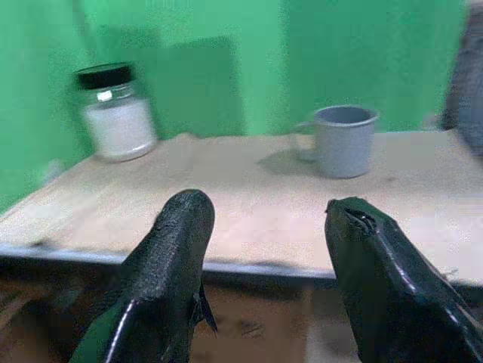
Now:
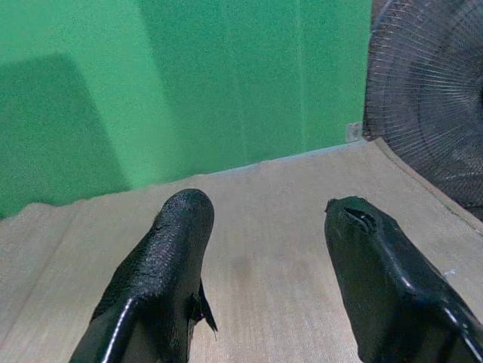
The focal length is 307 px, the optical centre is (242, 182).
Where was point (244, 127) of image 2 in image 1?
[341, 103]
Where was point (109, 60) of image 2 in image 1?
[259, 40]
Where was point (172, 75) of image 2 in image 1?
[298, 56]
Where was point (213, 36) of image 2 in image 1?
[335, 32]
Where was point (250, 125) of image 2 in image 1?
[347, 102]
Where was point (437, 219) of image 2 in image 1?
[476, 183]
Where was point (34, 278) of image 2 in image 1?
[185, 171]
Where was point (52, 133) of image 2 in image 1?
[208, 85]
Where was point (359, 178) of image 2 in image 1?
[424, 153]
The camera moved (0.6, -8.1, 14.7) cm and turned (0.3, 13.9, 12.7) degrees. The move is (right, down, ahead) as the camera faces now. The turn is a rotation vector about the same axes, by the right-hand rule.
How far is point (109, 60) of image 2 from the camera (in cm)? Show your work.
In image 1: (259, 40)
Lens distortion: small
Corrected for the turn = (259, 40) rotated by (-0.3, -13.9, -12.7) degrees = (152, 46)
Disparity in x = 152 - 109 = 43 px
Pixels from centre = 152 - 242 = -90 px
Depth = (focal length × move right - pixels from centre × move ahead) / disparity = (307 × 0.6 - (-90) × 14.7) / 43 = (184.2 - (-1323)) / 43 = 1507.2 / 43 = 35.1 cm
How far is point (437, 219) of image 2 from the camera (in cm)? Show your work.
In image 1: (476, 183)
Lens distortion: small
Corrected for the turn = (476, 183) rotated by (-0.3, -13.9, -12.7) degrees = (371, 147)
Disparity in y = 147 - 219 = -72 px
Pixels from centre = 147 - 182 = -35 px
Depth = (focal length × move down - pixels from centre × move ahead) / disparity = (307 × (-8.1) - (-35) × 14.7) / (-72) = (-2486.7 - (-514.5)) / (-72) = -1972.2 / (-72) = 27.4 cm
